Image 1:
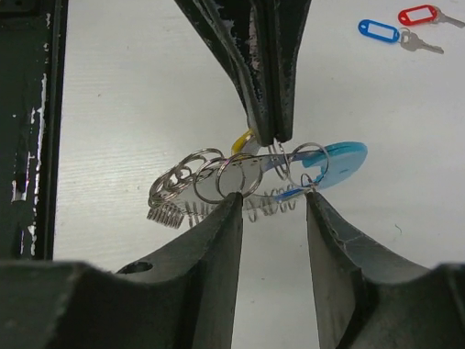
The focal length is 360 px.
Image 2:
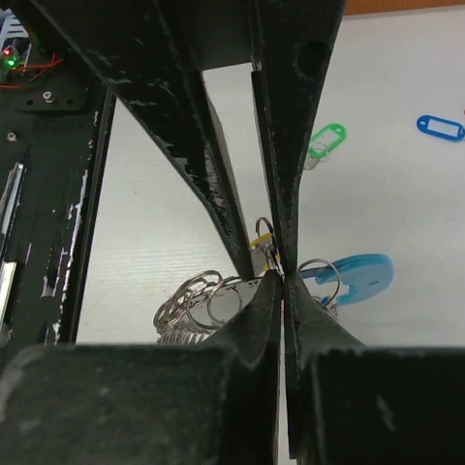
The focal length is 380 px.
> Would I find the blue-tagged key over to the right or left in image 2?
right
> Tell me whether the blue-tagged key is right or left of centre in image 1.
right
